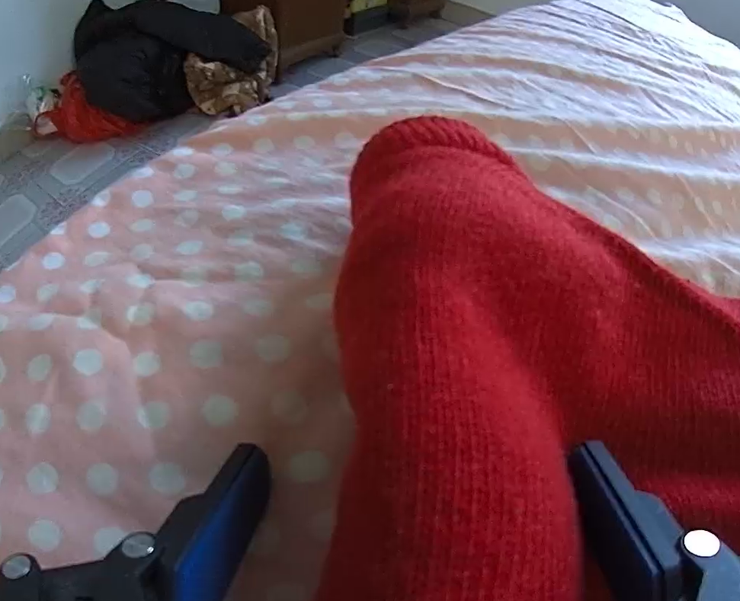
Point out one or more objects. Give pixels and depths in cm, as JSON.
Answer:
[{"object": "red knit garment", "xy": [504, 419], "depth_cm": 7.7}, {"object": "bed", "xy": [46, 343], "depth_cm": 11.7}]

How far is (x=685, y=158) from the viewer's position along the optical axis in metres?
0.226

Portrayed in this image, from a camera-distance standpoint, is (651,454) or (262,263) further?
(262,263)

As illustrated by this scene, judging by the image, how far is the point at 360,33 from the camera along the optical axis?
5.372 feet

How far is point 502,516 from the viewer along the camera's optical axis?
0.064 metres

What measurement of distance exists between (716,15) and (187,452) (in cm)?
213.5

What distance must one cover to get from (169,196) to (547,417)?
0.490ft

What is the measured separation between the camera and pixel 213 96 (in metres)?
1.145

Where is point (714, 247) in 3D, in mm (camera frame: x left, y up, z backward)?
(-166, 29, -181)

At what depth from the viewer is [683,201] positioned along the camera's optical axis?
7.80 inches

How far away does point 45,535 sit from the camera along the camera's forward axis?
3.23 inches

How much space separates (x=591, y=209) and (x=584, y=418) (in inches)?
4.44

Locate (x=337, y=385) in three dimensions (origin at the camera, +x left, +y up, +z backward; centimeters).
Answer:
(0.9, -2.2, -12.1)

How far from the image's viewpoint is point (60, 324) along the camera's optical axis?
12.2 centimetres

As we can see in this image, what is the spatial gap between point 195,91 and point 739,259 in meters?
1.290

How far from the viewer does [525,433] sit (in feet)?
0.256

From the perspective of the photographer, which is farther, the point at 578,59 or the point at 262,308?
the point at 578,59

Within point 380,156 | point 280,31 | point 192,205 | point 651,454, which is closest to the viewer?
point 651,454
